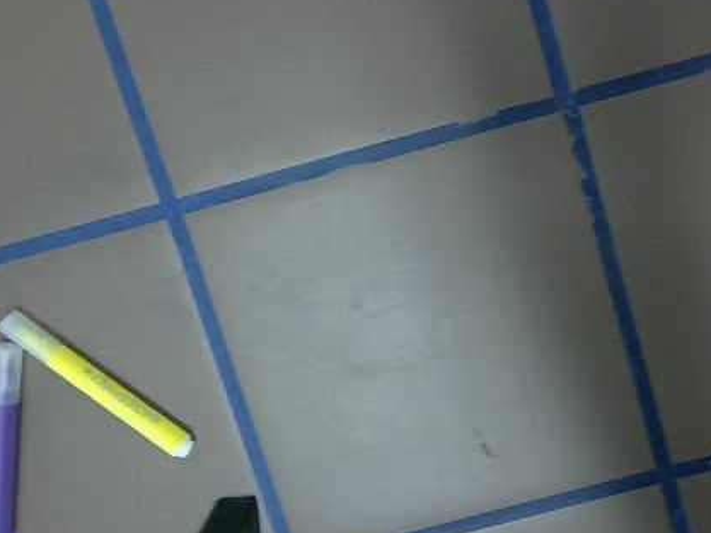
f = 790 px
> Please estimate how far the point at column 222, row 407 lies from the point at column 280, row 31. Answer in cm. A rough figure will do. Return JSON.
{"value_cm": 23}
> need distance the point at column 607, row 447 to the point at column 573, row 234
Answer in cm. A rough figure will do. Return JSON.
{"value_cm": 14}
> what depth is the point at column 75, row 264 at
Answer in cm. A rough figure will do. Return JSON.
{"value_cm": 49}
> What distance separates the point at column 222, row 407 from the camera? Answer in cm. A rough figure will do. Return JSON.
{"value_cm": 50}
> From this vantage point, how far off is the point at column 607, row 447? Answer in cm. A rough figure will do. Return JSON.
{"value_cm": 48}
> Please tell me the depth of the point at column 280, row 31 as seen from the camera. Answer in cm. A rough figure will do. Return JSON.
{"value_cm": 45}
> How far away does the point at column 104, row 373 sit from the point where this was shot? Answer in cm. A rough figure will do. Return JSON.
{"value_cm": 50}
